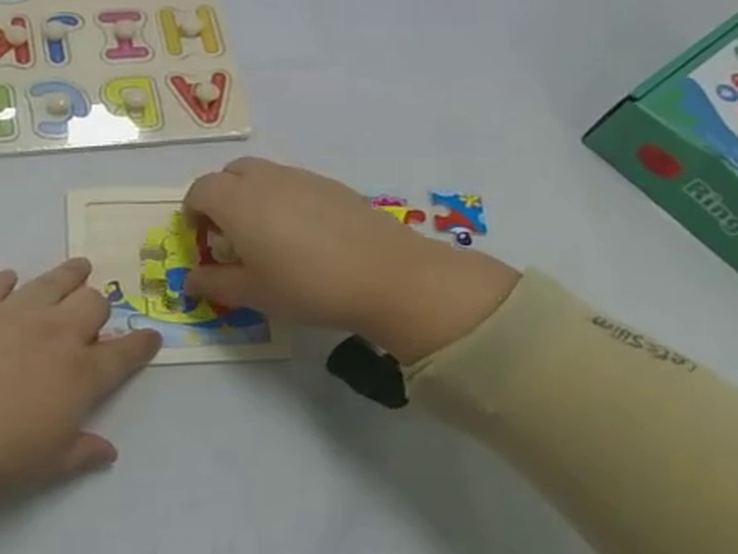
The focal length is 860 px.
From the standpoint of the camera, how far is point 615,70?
2.230ft

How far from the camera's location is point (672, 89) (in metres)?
0.54

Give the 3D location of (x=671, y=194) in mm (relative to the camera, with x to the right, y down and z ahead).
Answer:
(171, -55, 558)

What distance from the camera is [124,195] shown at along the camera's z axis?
45.5 centimetres

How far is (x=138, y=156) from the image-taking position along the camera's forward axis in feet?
1.53

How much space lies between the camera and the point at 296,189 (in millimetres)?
370

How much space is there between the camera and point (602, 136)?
55.4cm

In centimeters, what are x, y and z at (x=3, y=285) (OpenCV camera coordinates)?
(-16.4, 0.5, 36.9)

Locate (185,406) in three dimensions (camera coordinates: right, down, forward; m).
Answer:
(-0.089, 0.070, 0.418)

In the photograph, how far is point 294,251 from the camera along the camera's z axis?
1.171 feet

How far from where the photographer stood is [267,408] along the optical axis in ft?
1.42

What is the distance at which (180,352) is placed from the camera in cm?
42.4
